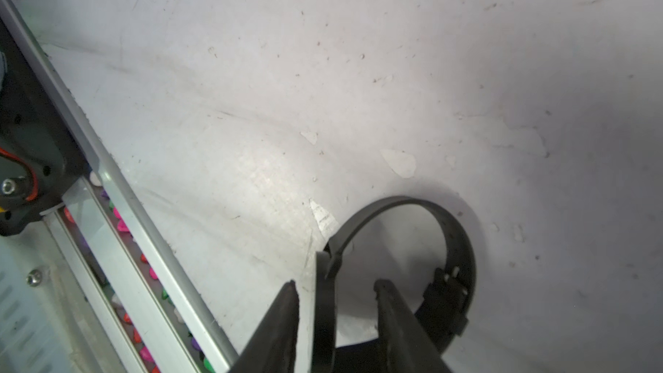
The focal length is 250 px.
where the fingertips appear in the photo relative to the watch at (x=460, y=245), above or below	below
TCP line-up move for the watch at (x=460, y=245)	right: 54 mm, then up: 7 mm
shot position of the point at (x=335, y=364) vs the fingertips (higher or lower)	lower
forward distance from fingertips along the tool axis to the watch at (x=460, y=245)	17 mm
